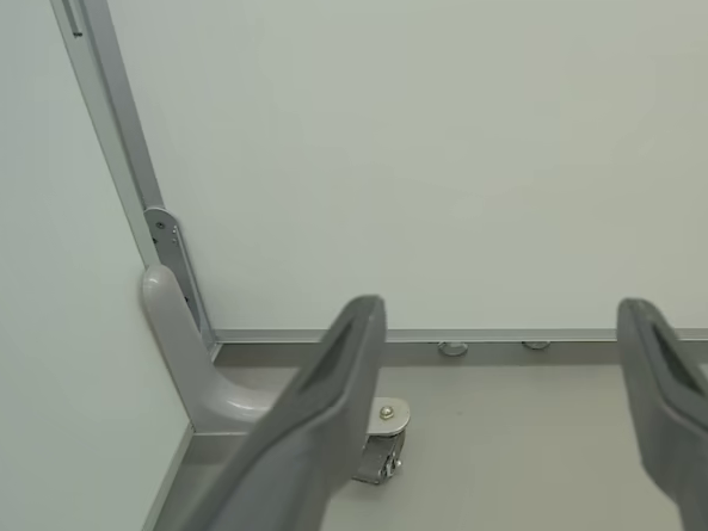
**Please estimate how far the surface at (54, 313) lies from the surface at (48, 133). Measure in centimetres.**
Roughly 11.1 centimetres in a straight line.

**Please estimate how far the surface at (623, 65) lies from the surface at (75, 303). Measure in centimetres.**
Roughly 46.6 centimetres in a straight line.

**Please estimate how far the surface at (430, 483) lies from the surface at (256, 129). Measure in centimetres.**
Roughly 39.0 centimetres in a straight line.

